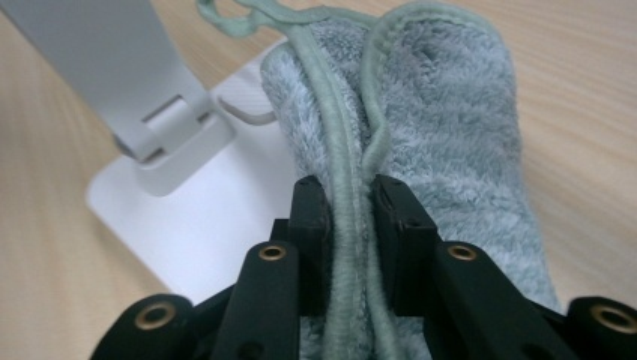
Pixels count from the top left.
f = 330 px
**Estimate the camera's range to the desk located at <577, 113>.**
~167 mm

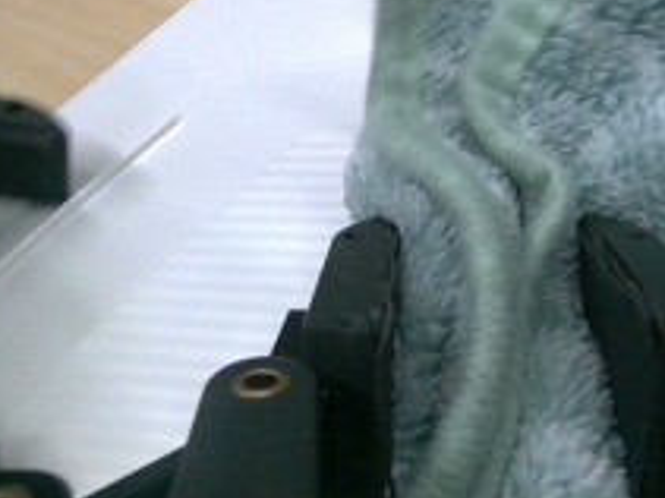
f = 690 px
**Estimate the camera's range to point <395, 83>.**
~114 mm

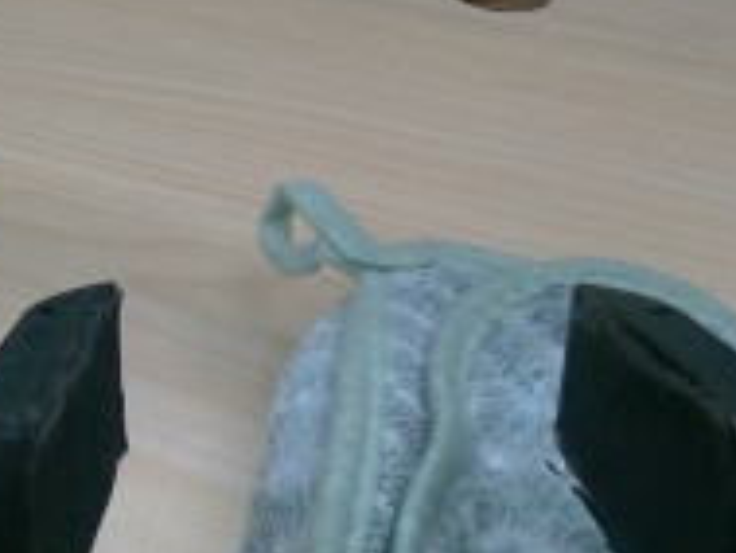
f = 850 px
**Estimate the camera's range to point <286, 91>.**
~337 mm

